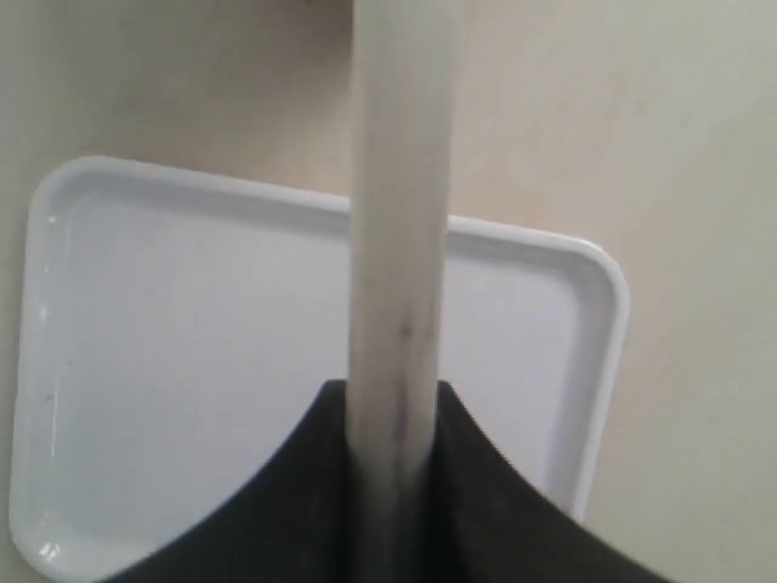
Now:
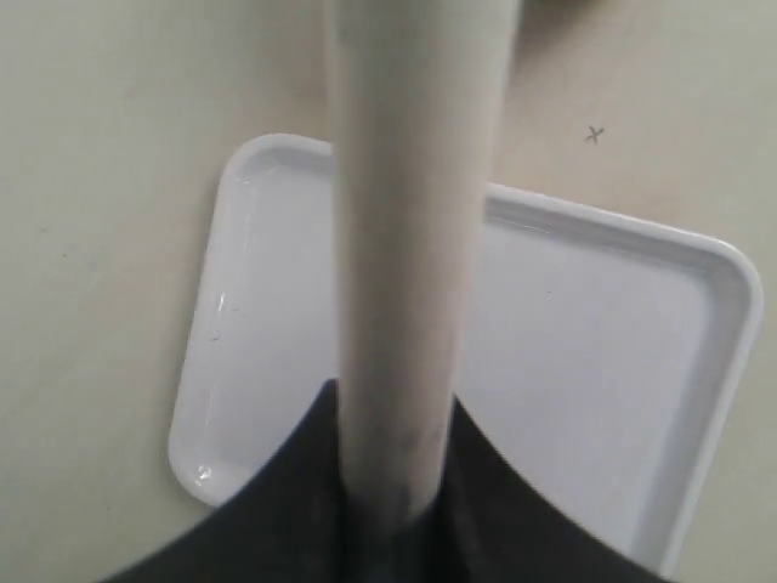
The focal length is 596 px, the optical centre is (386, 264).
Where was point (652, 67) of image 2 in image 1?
[495, 61]
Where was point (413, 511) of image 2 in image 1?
moved
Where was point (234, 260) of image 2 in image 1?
[57, 307]
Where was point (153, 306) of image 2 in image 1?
out of view
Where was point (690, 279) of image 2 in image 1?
[555, 282]
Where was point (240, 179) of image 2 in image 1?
[51, 215]
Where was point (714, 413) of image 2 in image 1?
[593, 416]
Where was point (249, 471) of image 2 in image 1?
[106, 538]
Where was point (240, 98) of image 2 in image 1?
[41, 124]
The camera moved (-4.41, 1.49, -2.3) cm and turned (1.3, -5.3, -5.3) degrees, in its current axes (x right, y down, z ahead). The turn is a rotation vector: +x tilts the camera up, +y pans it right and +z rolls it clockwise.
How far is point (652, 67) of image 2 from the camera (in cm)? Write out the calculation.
In image 1: (495, 61)
Lens distortion: small
Without the rotation = (495, 61) rotated by (-1.3, 5.3, 5.3) degrees = (570, 85)
Disparity in x = 570 - 652 = -82 px
Pixels from centre = 570 - 386 = 184 px
Depth = (focal length * move right - pixels from centre * move ahead) / disparity = (596 * (-4.41) - 184 * (-2.3)) / (-82) = (-2628.36 - (-423.2)) / (-82) = -2205.16 / (-82) = 26.9 cm
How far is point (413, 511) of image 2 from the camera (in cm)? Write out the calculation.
In image 1: it moved, so can't triangulate
Depth ~ 8.6 cm
